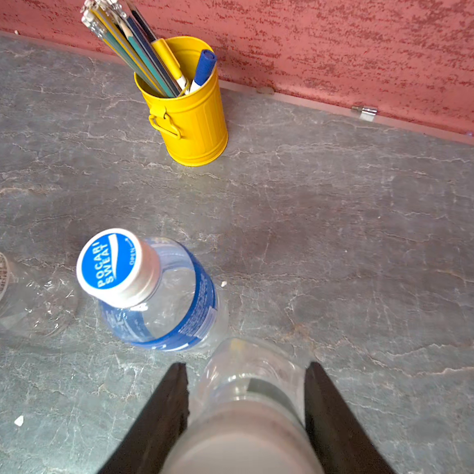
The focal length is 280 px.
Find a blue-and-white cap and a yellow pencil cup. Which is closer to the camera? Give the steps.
Blue-and-white cap: at (119, 268), depth ~ 11.9 cm
Yellow pencil cup: at (187, 118), depth ~ 31.3 cm
Comparison: 11.9 < 31.3
Answer: blue-and-white cap
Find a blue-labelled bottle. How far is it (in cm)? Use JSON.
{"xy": [149, 282], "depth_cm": 12.9}
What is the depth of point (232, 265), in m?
0.33
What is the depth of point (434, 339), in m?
0.29
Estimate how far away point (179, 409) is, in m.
0.08
